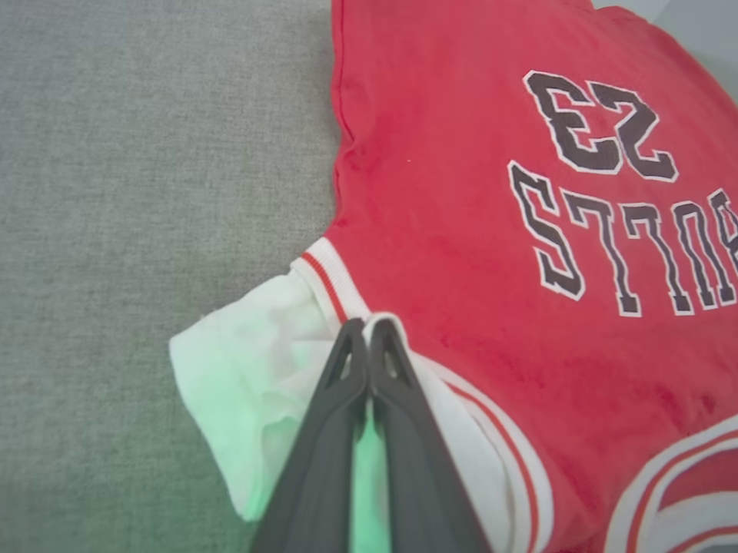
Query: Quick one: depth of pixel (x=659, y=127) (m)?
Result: 0.228 m
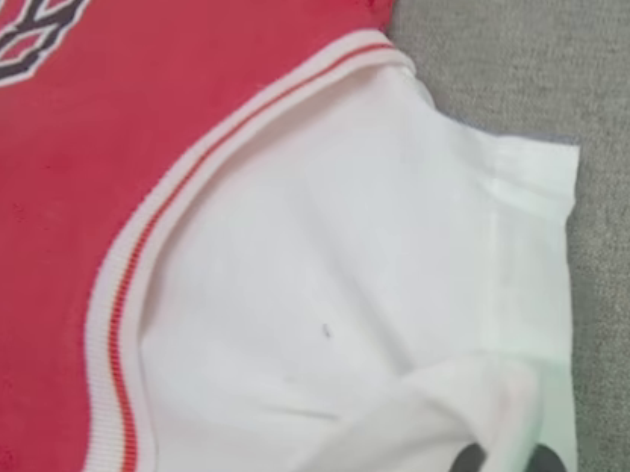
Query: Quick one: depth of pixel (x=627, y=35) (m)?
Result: 0.183 m
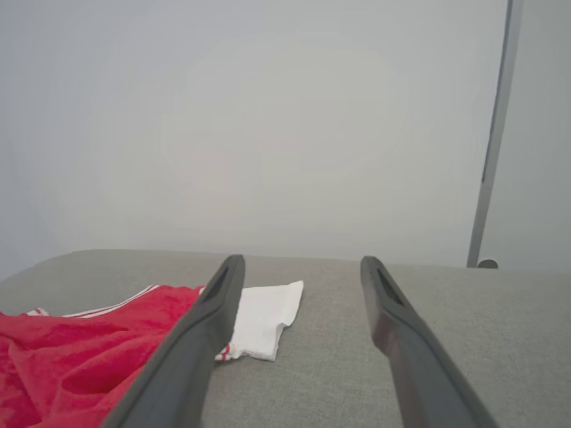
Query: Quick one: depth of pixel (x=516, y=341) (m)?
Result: 0.256 m
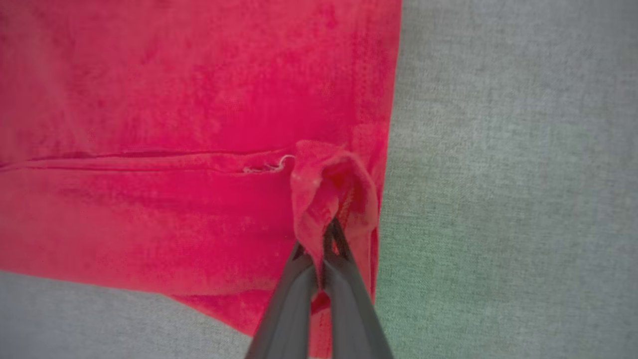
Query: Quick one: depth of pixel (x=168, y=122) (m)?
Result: 0.120 m
